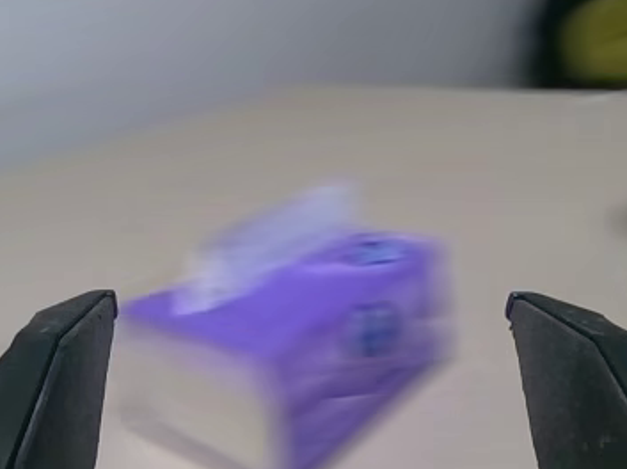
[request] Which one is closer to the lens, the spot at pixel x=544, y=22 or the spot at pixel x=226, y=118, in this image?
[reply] The spot at pixel x=226, y=118.
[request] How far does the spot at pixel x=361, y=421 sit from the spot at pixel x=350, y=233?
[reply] 0.090 m.
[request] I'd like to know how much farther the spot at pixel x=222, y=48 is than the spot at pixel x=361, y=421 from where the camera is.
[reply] 1.214 m.
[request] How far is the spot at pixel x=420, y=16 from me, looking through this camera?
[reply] 1.834 m.
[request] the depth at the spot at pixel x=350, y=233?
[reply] 0.335 m.
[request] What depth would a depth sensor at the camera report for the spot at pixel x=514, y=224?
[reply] 0.492 m.
